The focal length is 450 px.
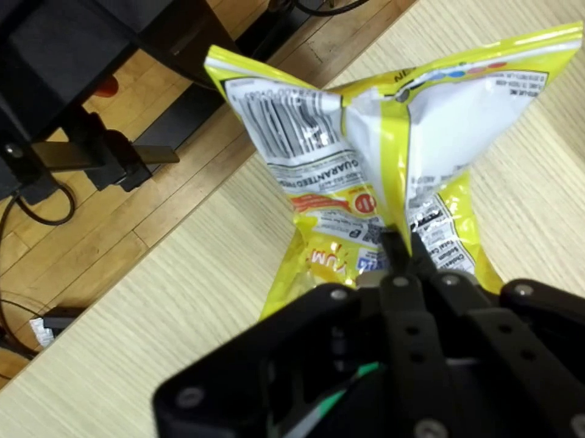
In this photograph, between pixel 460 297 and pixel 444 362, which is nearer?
pixel 444 362

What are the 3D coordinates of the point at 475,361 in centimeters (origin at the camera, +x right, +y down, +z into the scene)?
(4.0, 3.2, 9.7)

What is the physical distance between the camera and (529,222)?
303mm

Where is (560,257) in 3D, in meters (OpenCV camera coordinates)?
(0.190, 0.027, 0.307)

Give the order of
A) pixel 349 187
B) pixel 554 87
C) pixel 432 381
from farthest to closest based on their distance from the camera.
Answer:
pixel 554 87 > pixel 349 187 > pixel 432 381

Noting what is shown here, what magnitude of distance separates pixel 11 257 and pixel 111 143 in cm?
98.3

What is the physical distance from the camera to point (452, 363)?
96mm

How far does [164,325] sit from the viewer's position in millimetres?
319

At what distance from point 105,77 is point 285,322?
0.654ft

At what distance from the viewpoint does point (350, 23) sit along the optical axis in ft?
3.30

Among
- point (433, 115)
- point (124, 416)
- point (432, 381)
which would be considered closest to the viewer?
point (432, 381)

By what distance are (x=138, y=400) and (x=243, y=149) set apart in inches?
31.05

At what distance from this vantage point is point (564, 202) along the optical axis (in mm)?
300

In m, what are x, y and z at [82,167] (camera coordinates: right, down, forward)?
(-0.125, -0.031, 0.274)

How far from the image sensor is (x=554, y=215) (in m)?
0.30

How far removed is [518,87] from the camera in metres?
0.14

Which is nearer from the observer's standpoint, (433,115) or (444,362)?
(444,362)

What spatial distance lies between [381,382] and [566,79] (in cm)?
28.6

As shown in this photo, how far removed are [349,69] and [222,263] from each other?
0.15m

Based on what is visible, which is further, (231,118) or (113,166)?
(231,118)

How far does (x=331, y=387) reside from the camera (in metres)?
0.12

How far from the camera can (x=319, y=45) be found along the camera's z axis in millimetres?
1010

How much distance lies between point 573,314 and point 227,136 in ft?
3.27
